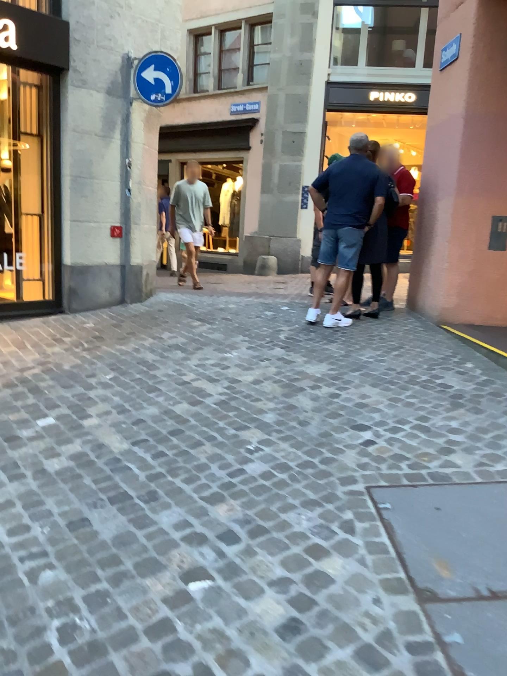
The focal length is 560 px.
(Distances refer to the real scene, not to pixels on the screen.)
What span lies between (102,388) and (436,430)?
2179 mm

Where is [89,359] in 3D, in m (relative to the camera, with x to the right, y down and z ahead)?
(-1.31, 0.23, 4.55)

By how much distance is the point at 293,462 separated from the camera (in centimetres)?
266

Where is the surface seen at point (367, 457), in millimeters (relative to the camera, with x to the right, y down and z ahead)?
(543, 598, 2674)

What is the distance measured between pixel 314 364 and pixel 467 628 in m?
2.60

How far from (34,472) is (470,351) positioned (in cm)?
321

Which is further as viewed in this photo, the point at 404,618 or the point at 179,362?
the point at 179,362

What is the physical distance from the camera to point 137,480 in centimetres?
253

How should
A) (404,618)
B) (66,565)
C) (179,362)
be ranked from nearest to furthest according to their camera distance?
(404,618), (66,565), (179,362)

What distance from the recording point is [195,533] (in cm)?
211

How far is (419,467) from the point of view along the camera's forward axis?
255 cm

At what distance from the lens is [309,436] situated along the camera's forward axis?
2.94 m

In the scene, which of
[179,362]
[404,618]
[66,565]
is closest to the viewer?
[404,618]

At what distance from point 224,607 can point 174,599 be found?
0.16m

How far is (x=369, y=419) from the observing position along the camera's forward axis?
10.2 ft

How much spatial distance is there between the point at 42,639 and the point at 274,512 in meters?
0.95

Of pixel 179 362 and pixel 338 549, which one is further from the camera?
pixel 179 362

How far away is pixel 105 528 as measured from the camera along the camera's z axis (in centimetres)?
216

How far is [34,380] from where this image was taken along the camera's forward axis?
4.10 metres

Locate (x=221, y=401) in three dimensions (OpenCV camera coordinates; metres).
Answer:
(-0.19, 0.44, 3.49)

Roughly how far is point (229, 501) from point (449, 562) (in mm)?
873

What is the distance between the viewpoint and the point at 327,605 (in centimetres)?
171
